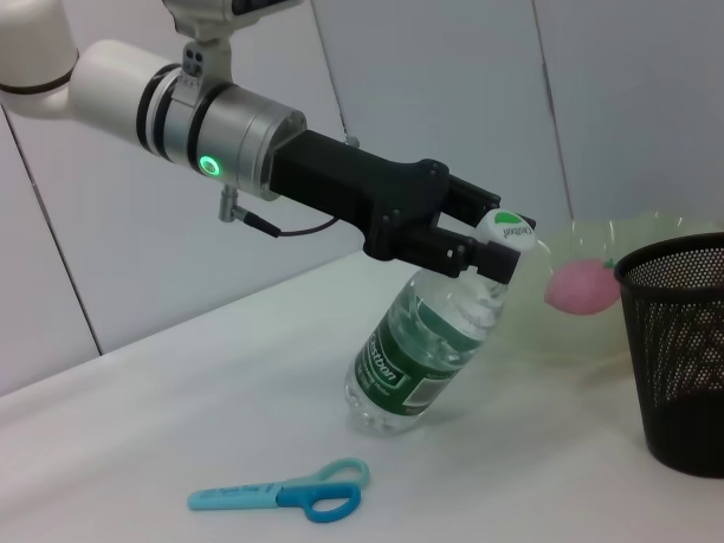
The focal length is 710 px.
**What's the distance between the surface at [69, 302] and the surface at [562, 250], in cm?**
57.5 cm

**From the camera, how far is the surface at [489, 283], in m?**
0.406 m

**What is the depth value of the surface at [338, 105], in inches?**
39.6 in

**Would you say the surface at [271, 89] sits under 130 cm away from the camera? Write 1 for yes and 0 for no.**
1

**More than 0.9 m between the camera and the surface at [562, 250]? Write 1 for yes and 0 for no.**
0

